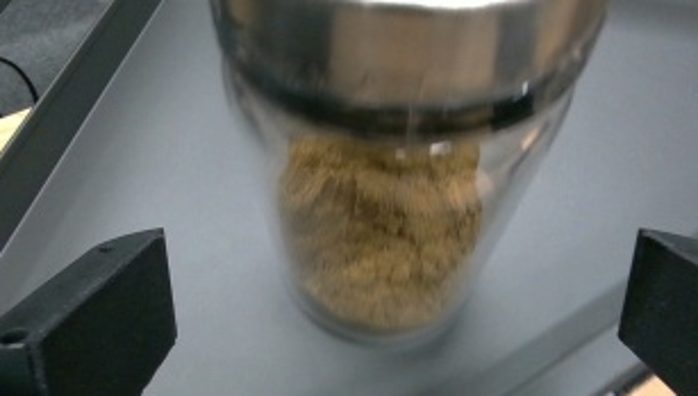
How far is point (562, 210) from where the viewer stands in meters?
0.291

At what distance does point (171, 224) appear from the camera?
29.8cm

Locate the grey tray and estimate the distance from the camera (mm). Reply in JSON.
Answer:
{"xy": [660, 119], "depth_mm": 325}

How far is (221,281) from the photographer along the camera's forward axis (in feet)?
0.903

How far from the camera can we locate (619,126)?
323 mm

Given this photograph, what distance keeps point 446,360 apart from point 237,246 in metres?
0.133

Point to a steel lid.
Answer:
[410, 46]

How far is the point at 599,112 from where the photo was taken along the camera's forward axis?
33.1 centimetres

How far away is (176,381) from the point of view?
24.5 centimetres

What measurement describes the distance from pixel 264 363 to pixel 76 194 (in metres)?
0.170

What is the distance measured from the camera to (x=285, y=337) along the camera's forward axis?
255 millimetres

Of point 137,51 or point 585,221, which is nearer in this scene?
point 585,221

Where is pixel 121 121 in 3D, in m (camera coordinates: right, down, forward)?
(-0.159, -0.053, 0.345)

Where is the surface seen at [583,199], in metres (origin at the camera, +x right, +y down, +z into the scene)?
(0.139, 0.001, 0.294)

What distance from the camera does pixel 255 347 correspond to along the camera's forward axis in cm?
25.4

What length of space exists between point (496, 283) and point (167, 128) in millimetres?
237

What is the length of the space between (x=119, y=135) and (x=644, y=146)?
1.133 ft

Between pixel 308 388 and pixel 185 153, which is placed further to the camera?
pixel 185 153
